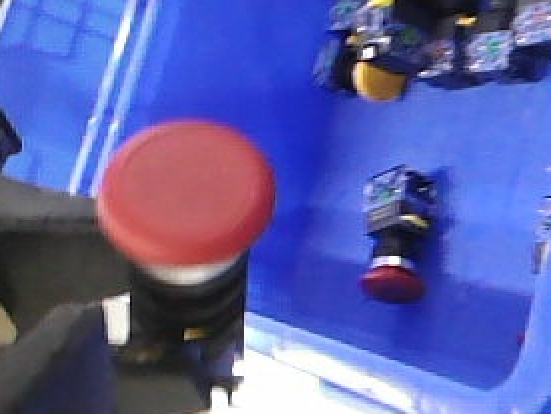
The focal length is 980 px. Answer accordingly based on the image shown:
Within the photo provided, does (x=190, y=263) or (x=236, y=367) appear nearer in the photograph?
(x=190, y=263)

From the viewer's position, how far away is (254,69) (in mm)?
698

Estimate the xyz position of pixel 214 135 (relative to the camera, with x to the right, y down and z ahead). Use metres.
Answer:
(-0.014, -0.016, 0.222)

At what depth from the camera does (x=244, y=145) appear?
22.1 cm

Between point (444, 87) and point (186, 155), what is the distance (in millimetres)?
431

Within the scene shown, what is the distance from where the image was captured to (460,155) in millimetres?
603

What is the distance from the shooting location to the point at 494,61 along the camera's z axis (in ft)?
1.83

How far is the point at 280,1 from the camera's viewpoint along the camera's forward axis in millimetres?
706

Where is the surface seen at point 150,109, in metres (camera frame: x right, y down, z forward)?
(-0.084, -0.066, 0.662)

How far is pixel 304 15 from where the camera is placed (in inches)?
28.18

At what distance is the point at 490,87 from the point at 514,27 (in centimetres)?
5.5

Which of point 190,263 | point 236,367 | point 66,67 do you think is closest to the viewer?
point 190,263

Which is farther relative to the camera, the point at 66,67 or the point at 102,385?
the point at 66,67

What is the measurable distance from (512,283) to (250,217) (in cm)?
35.5

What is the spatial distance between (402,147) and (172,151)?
17.68 inches

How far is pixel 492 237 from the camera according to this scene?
560mm

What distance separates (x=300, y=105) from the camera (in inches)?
28.26

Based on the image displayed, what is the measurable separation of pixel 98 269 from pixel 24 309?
0.03 meters

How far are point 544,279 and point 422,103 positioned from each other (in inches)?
14.19

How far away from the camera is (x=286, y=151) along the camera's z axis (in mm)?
714

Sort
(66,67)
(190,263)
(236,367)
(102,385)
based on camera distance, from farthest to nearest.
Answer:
(66,67)
(236,367)
(190,263)
(102,385)

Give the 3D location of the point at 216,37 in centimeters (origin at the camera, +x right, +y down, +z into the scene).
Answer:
(-4.2, -11.9, 68.2)

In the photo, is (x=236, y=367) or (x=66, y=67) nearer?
(x=236, y=367)
